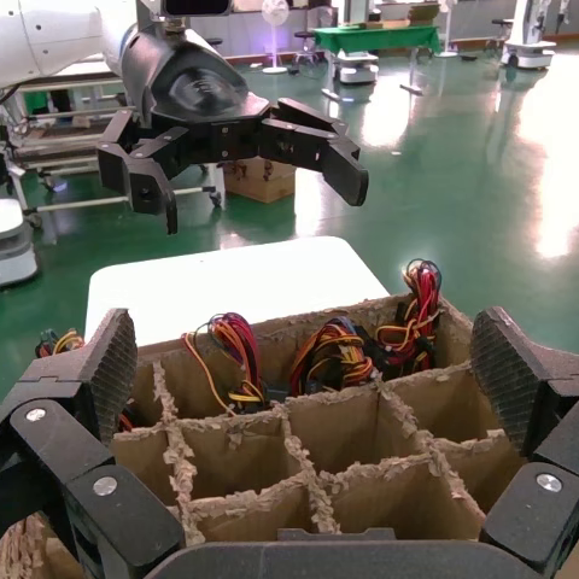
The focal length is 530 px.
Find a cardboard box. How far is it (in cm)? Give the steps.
Pixel: (257, 177)
Edge pixels: (224, 180), (294, 180)
Span in pixels = 294 - 224 = 70 px
True span ~ 47.8 cm
Depth = focal length * true span / span in pixels = 530 * 47.8 / 70 = 361.9 cm
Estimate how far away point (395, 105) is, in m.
5.07
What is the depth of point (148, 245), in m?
2.85
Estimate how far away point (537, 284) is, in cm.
237.8
